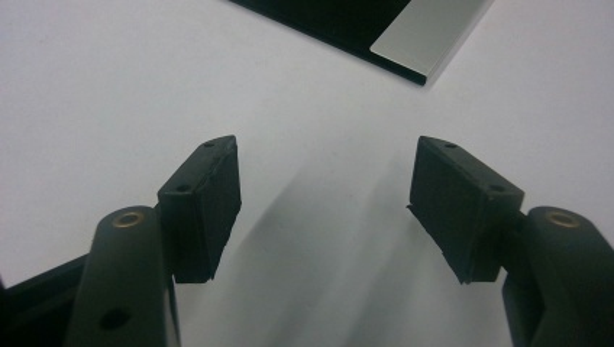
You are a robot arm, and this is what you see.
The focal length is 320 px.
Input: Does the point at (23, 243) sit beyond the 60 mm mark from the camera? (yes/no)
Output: Yes
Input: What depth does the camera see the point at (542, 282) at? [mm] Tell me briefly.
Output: Depth: 57 mm.
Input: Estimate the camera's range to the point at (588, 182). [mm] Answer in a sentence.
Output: It's 109 mm away.
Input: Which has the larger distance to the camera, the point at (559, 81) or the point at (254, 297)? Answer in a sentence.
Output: The point at (559, 81) is the more distant one.
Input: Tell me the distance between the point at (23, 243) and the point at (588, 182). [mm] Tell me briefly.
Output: Straight line: 208 mm.
